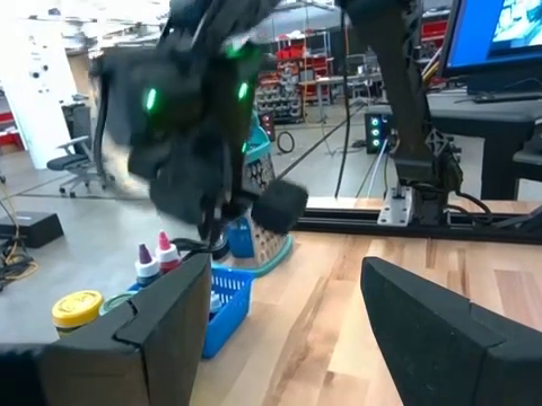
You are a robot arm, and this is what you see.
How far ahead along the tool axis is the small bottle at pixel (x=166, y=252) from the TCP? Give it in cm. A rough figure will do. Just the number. 34
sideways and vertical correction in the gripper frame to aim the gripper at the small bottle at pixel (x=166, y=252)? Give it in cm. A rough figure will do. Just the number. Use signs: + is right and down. -13, 17
